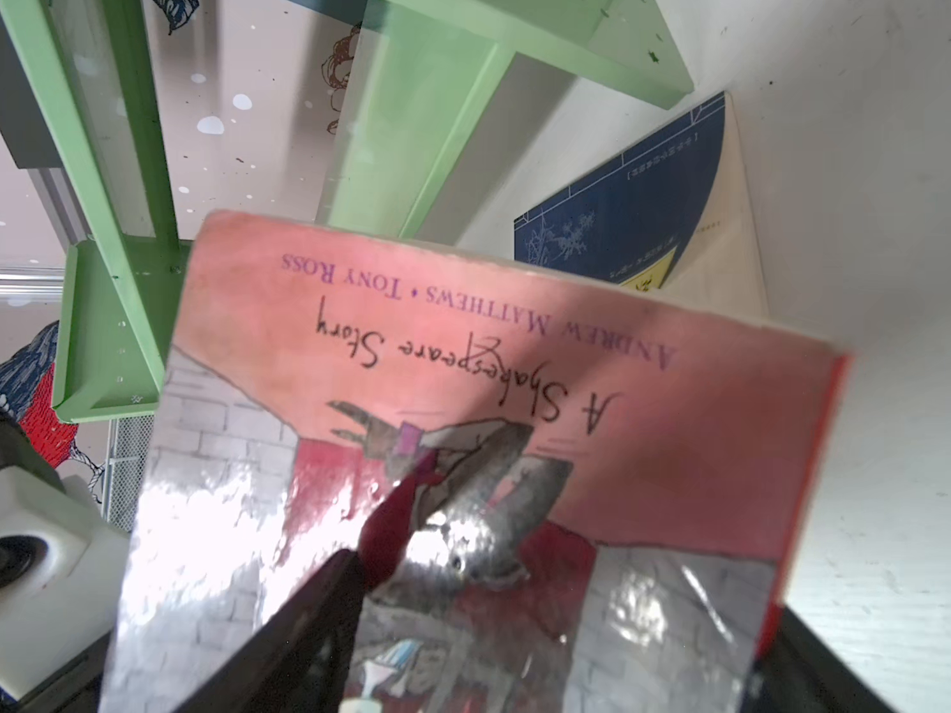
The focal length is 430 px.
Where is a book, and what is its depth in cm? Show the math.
Pixel: (577, 435)
Edges: (149, 457), (783, 577)
Size in pixels = sqrt((783 - 149)^2 + (577 - 457)^2) = 645 px
Physical size ≈ 12.3 cm
Distance = focal length * physical size / size in pixels = 430 * 12.3 / 645 = 8.2 cm
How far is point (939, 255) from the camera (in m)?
0.165
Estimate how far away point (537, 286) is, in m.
0.077
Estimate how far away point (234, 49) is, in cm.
53.8
